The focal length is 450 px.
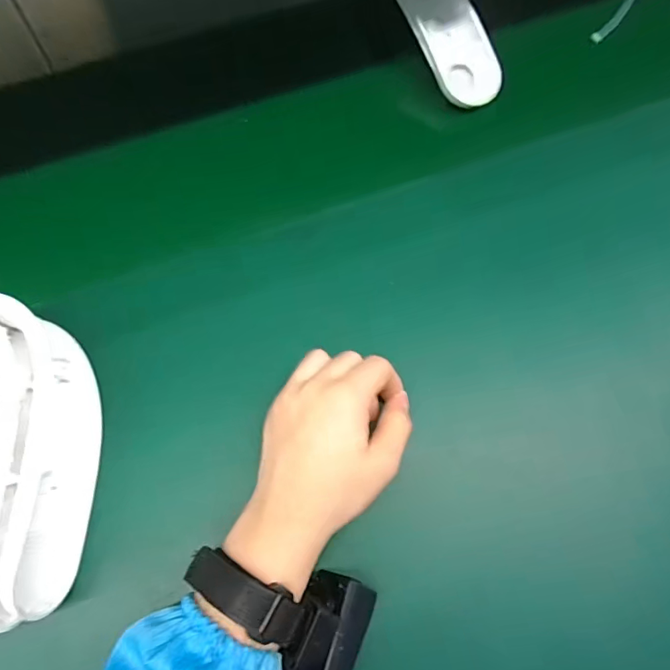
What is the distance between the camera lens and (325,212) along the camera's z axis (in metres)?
0.517

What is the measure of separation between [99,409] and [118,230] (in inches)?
8.91

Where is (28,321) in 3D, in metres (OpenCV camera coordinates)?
(-0.203, -0.008, 0.282)

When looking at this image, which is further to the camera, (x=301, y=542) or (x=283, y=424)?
(x=283, y=424)

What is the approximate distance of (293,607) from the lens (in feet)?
0.697

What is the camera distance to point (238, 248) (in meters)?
0.507

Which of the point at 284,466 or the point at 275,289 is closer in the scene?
the point at 284,466

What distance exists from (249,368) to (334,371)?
24.3 cm

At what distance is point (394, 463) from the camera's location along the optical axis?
25.6cm

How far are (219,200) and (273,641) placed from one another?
42.6 centimetres

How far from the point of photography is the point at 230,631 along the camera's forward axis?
7.85 inches

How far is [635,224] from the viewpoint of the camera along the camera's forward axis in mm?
464

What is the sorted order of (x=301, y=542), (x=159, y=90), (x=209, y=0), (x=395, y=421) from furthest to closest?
(x=159, y=90) → (x=209, y=0) → (x=395, y=421) → (x=301, y=542)

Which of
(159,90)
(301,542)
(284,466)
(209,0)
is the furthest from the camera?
(159,90)

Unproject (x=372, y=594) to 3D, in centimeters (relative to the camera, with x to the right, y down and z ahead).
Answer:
(2.1, 15.1, 24.5)

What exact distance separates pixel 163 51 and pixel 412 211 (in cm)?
67.0

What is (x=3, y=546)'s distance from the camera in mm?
218

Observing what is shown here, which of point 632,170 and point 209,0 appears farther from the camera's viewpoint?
point 209,0

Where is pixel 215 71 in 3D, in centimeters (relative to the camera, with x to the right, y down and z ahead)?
(-22.8, -48.3, 88.3)

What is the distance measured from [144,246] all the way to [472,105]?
33.8 centimetres

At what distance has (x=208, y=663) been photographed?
188mm

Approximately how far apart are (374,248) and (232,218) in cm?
15.9

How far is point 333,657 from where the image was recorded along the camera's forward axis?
0.210 meters
